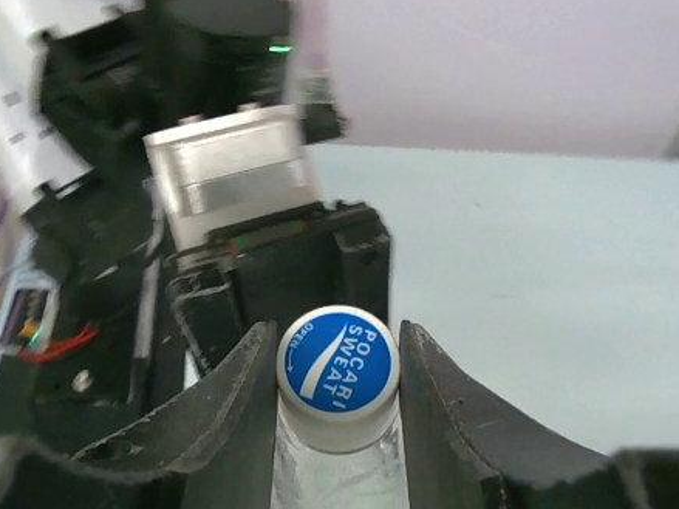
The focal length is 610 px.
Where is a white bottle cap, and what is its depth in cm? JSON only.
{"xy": [339, 351], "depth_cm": 13.1}
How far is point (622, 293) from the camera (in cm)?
64.0
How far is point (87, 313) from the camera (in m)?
0.504
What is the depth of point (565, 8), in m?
0.721
